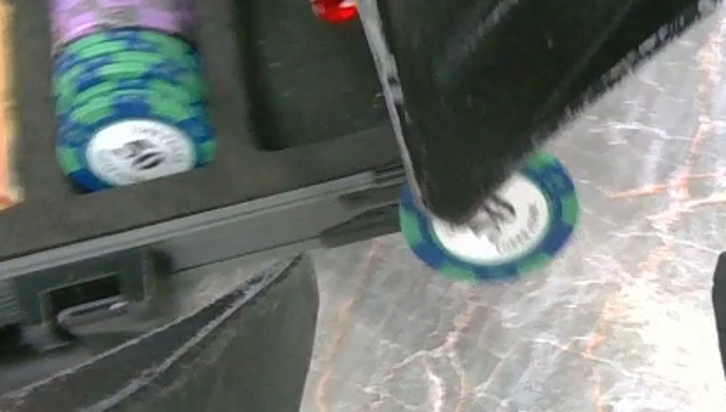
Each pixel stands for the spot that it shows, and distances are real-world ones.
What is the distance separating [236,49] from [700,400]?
0.19m

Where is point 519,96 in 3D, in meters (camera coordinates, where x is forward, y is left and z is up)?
(0.127, -0.027, 0.019)

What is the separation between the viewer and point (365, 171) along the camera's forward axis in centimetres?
21.3

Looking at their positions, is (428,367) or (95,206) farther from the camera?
(428,367)

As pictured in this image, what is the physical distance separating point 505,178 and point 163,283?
0.12m

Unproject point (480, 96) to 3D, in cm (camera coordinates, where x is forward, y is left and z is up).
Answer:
(12.9, -2.0, 1.9)

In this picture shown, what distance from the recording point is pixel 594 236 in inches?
10.28

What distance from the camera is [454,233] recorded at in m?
0.15

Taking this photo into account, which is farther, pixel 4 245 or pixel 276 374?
pixel 4 245

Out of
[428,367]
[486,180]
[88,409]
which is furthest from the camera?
[428,367]

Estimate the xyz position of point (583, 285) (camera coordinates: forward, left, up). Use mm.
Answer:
(257, -77, -28)

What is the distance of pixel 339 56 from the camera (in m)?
0.25

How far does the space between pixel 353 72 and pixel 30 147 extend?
9.3 centimetres

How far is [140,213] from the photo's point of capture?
0.724 ft

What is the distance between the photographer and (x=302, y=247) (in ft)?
0.90

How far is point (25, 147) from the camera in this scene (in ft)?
0.76

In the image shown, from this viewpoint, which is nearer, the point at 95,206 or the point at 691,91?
the point at 95,206

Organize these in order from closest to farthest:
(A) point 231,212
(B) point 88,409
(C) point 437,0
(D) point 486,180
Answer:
(B) point 88,409 → (C) point 437,0 → (D) point 486,180 → (A) point 231,212

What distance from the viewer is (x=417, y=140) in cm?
13.6

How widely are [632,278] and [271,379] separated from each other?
168 millimetres

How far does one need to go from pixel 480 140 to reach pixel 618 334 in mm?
146

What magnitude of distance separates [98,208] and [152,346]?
126 mm

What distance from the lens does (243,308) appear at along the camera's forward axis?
11.9 cm
